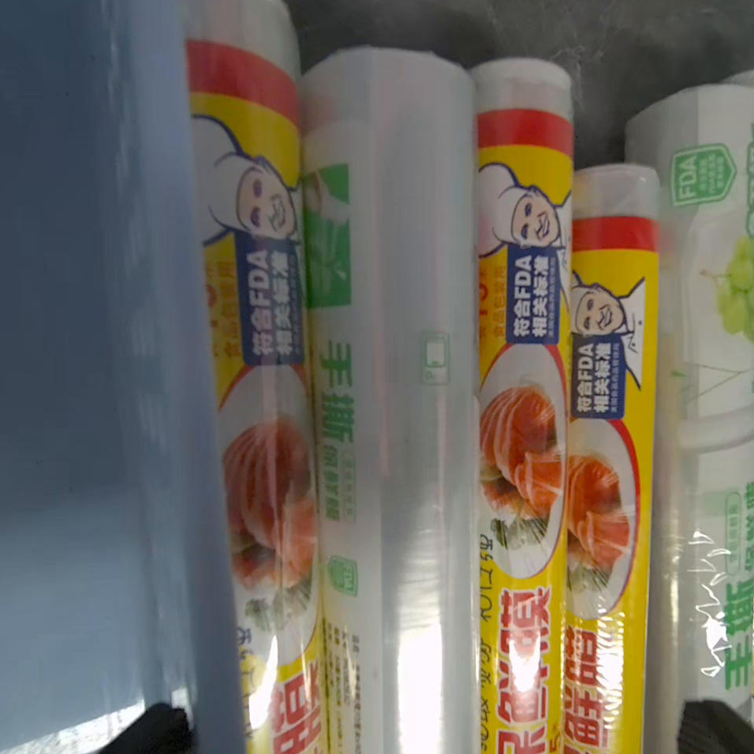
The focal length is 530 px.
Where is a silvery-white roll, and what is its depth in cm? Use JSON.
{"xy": [387, 105], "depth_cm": 12.2}
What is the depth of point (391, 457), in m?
0.129
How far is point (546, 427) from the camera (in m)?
0.151
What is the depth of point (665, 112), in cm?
18.3
